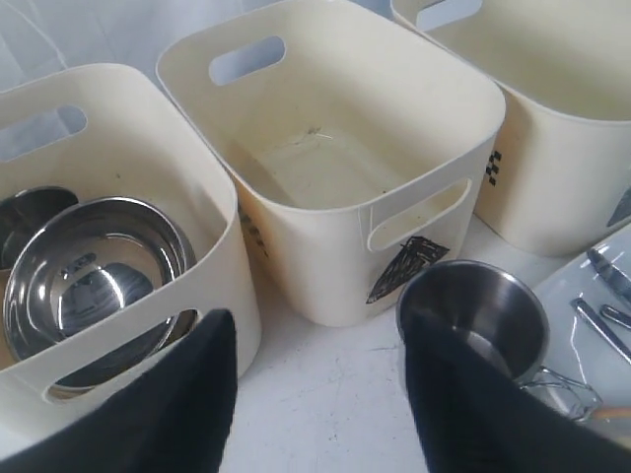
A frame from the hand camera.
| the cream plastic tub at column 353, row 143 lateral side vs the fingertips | right |
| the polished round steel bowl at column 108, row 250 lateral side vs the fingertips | left |
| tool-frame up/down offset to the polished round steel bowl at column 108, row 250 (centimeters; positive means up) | -6.4 |
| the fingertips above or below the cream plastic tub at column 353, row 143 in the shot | below |
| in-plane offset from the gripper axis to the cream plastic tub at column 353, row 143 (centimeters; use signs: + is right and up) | 3.8, -3.6 |
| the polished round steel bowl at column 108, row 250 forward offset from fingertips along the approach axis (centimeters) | 19.4 |
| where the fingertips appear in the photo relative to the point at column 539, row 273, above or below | below |
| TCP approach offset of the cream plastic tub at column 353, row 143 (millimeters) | 400 |
